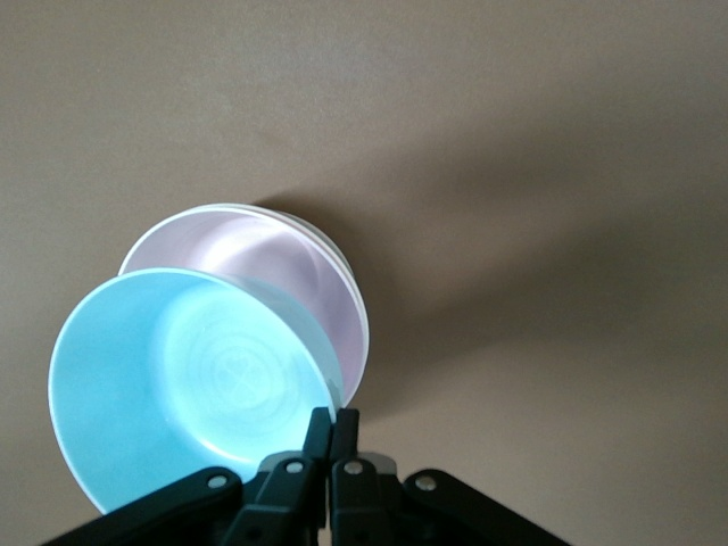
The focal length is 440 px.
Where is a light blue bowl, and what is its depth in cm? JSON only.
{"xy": [185, 372], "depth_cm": 19.6}
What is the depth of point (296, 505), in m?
0.098
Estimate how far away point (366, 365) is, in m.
0.253
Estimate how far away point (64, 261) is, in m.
0.256
